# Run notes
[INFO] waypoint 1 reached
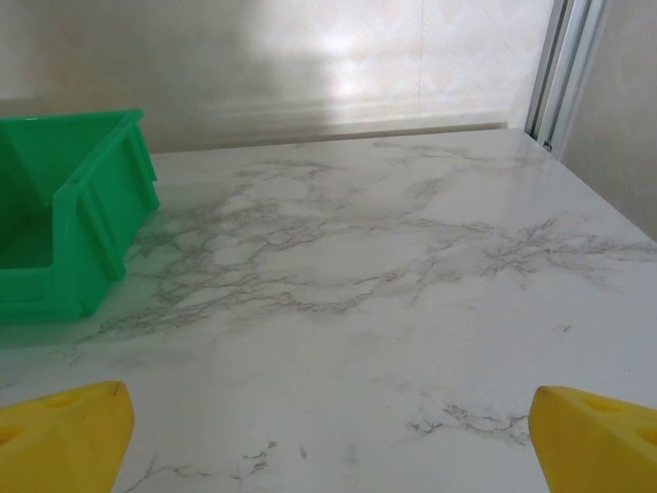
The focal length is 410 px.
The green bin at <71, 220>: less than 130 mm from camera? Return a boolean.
False

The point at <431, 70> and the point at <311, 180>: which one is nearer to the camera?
The point at <311, 180>

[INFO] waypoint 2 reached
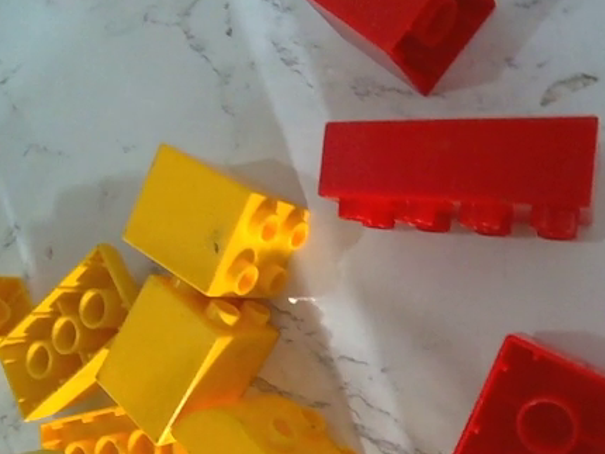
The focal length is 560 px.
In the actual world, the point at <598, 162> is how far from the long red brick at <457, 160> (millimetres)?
43 mm

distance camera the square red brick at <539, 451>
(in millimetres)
115 mm

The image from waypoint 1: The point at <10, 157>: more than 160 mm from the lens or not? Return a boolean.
True

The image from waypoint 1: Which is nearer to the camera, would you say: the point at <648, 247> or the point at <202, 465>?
The point at <202, 465>

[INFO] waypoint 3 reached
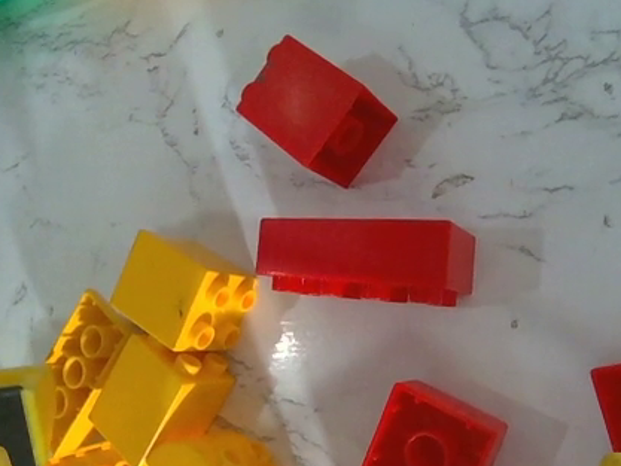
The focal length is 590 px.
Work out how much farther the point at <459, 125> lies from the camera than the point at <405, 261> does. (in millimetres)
32 mm

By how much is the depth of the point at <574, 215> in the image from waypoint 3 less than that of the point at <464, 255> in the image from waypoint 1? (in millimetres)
108 mm

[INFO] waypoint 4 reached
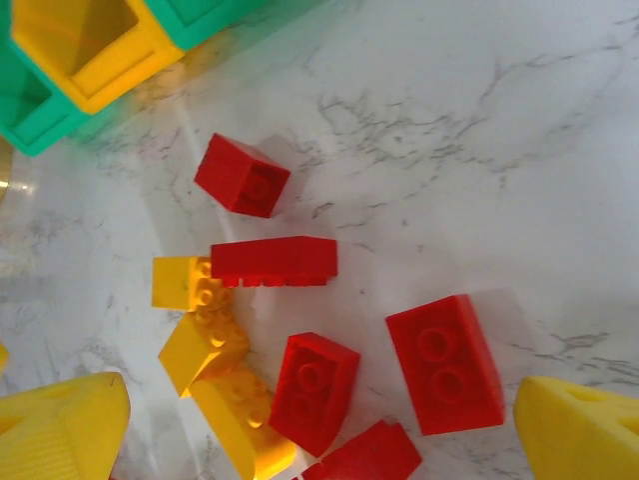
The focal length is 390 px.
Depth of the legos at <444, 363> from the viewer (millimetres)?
153 mm

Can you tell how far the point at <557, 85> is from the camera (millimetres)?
154 mm

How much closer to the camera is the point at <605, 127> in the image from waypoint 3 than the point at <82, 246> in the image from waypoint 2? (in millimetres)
48 mm

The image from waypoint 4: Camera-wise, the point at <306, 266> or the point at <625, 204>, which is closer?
The point at <625, 204>

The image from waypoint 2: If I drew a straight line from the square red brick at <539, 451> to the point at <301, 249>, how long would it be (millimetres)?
91 mm

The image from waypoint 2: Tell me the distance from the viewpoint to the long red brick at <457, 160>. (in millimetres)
124 mm

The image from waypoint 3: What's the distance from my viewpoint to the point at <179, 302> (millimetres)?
205 mm

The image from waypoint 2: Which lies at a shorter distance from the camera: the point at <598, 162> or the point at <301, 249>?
The point at <598, 162>

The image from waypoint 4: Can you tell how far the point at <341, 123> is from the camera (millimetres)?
211 mm

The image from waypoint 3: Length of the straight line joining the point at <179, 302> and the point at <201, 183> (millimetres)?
64 mm

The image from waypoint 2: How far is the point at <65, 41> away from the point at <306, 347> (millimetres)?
171 mm

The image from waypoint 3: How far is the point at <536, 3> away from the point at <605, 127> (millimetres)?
48 mm

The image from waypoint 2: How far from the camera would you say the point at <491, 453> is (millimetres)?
122 mm

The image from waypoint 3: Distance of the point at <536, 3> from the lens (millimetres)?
195 mm

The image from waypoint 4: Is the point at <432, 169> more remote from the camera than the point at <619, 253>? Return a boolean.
True

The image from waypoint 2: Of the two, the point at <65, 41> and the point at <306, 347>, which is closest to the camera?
The point at <306, 347>

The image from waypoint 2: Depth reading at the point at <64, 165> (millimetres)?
237 mm

